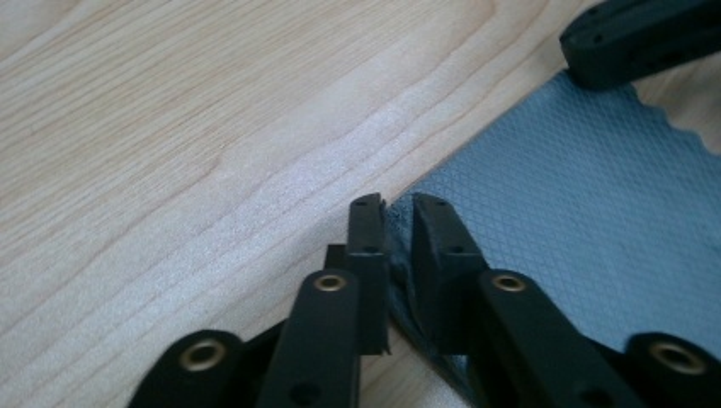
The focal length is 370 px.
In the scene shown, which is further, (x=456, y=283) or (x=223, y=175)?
(x=223, y=175)

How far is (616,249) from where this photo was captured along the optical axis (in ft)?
0.332

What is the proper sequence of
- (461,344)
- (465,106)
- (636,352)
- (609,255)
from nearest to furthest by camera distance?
(636,352) → (461,344) → (609,255) → (465,106)

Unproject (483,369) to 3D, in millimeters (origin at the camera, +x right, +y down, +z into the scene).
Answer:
(23, 31, 68)

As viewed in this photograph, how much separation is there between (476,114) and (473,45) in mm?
33

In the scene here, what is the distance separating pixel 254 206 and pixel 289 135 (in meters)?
0.028

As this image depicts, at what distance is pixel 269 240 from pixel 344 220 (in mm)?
24

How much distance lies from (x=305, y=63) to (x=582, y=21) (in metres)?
0.100

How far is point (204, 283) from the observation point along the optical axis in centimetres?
10.7

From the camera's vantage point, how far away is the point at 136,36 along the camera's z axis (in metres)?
0.136

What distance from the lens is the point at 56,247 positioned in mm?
107

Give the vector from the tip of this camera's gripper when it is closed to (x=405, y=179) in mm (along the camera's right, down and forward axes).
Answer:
(5, -16, 9)

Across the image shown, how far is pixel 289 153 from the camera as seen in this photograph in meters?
0.123

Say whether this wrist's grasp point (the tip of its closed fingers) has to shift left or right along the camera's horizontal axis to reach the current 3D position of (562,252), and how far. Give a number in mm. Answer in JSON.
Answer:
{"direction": "right", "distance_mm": 45}

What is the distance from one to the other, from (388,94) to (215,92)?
0.062 m

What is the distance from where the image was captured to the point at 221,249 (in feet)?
0.363

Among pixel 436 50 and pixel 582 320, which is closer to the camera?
pixel 582 320

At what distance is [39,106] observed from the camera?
0.405ft

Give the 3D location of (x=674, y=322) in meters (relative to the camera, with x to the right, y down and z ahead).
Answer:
(0.080, 0.030, 0.094)

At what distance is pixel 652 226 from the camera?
0.121 meters

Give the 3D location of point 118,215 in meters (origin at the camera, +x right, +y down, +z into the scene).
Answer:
(-0.074, 0.003, 0.112)

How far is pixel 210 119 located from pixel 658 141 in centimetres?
15.5

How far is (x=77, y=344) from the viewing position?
9.9 cm

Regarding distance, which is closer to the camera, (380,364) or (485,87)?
(380,364)

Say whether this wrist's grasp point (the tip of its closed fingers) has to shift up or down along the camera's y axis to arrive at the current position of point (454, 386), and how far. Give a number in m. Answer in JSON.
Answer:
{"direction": "down", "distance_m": 0.042}

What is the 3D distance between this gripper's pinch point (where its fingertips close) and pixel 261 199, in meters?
0.042

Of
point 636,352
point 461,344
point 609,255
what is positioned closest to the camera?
point 636,352
